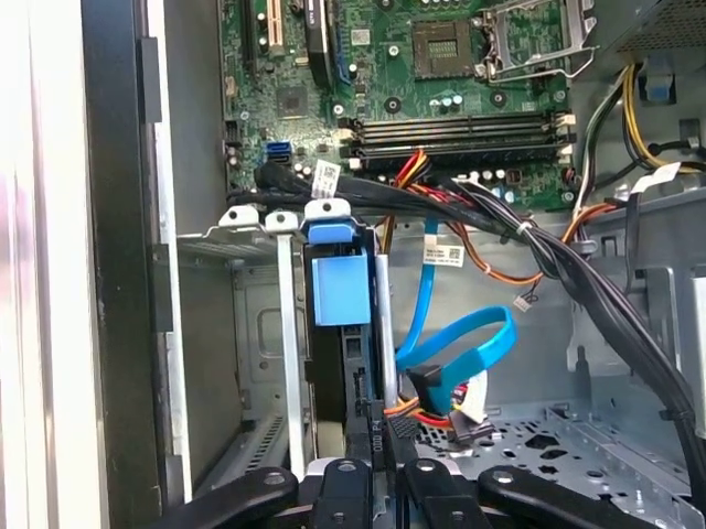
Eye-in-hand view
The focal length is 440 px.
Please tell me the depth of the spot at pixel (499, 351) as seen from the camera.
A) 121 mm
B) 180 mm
B)
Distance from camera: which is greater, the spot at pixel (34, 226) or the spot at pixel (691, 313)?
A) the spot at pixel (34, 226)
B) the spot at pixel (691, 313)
A)
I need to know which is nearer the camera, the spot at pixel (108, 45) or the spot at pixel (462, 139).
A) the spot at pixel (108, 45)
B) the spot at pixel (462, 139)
A)
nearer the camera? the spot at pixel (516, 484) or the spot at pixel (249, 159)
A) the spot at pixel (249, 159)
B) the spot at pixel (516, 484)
B)
